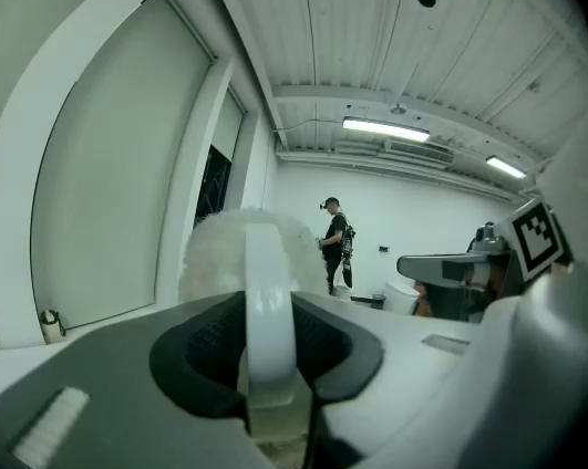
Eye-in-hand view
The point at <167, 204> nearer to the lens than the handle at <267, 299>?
nope
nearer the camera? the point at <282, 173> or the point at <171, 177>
the point at <171, 177>
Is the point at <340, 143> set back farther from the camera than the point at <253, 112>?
yep
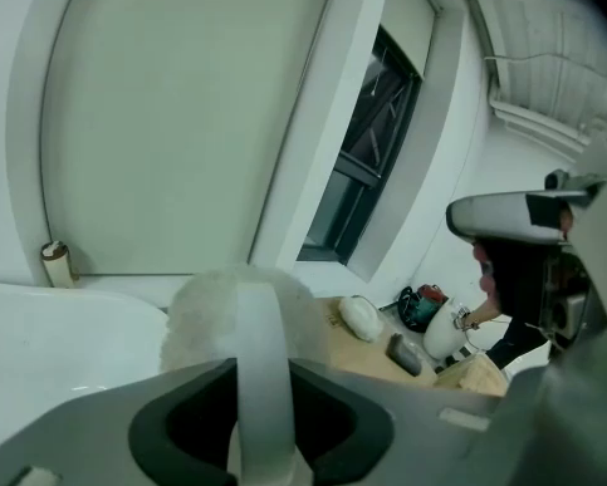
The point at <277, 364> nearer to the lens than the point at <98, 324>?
yep
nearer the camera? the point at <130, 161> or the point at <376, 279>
the point at <130, 161>
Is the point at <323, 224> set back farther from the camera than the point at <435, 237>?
nope
